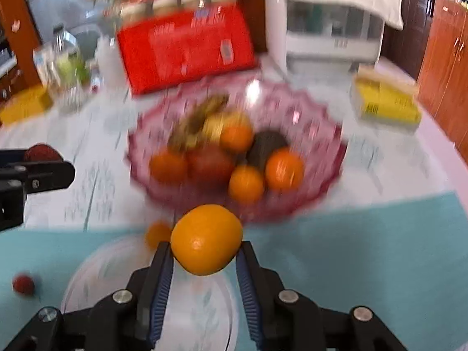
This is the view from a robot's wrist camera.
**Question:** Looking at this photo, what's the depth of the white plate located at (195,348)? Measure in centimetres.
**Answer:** About 20.8 centimetres.

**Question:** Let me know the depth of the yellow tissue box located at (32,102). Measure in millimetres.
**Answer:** 537 millimetres or so.

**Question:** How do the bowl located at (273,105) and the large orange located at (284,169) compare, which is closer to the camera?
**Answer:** The nearer one is the large orange.

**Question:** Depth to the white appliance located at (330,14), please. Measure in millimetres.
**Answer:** Around 376 millimetres.

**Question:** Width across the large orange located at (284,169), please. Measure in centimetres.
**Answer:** 4.3 centimetres or so.

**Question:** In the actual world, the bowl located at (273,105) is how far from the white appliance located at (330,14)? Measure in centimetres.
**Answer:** Straight line: 25.8 centimetres.

